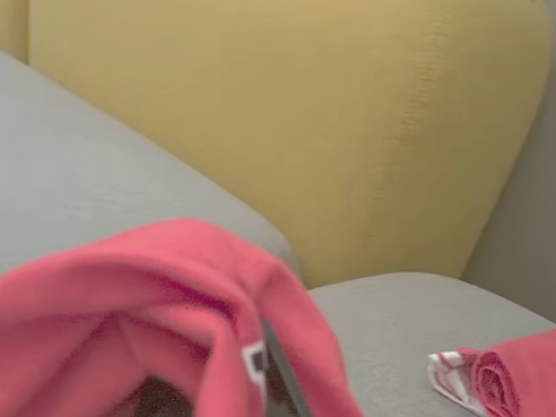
I want to know how far point 476,130 is from the camera. Round it. Tell me briefly. The depth is 28 inches.
What distance separates point 87,63 from the camera? Round it. Tell me briefly. Close to 45 inches.
What's the 3D distance point 64,224 to point 476,130? Round it. Tell me briefly. The distance is about 19 inches.
Which of the two, point 361,106 or point 444,254, is further from the camera? Tell me briefly. I think point 444,254.
Please give distance of point 361,106 from point 465,46. Round it. Tell me briefly. Somewhere around 5 inches.
Estimate, in the real 3D scene, the distance from point 87,63 to point 387,407. Round it. Tell me briefly. Approximately 40 inches.
i need the depth for point 387,407
Round it. Tell me briefly. Looks like 14 inches.
